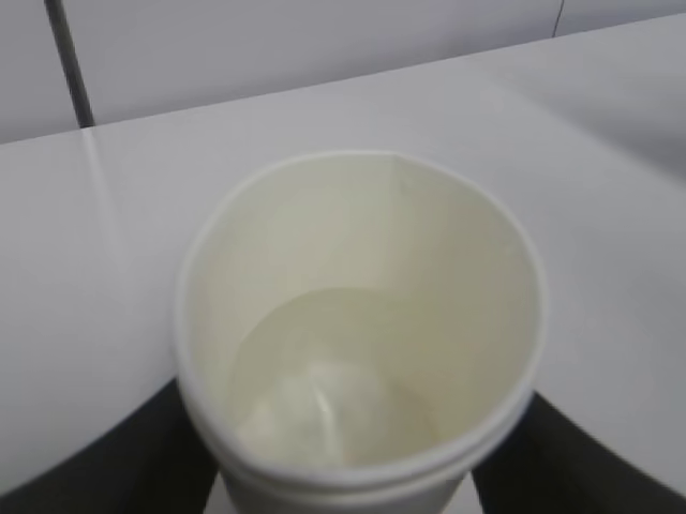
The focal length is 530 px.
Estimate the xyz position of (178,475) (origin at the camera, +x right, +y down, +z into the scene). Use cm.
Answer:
(-2.8, 3.9, 8.9)

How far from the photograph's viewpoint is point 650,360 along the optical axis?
0.19m

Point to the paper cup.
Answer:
[359,321]

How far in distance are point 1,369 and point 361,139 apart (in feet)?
0.66

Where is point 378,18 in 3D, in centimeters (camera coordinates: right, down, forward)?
(2.5, -15.4, 36.8)

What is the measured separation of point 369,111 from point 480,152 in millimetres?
75

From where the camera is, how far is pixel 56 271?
20.6 centimetres

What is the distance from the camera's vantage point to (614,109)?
347mm

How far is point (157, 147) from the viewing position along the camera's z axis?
11.13 inches

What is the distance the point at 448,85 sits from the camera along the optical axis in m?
0.36

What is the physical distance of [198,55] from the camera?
316 mm

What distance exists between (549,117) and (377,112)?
0.11 metres

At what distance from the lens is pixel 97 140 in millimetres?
285

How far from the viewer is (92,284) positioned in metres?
0.20

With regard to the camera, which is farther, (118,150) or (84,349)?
(118,150)

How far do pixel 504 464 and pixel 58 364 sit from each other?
14.4 centimetres

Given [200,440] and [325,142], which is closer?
[200,440]

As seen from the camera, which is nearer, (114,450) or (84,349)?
(114,450)
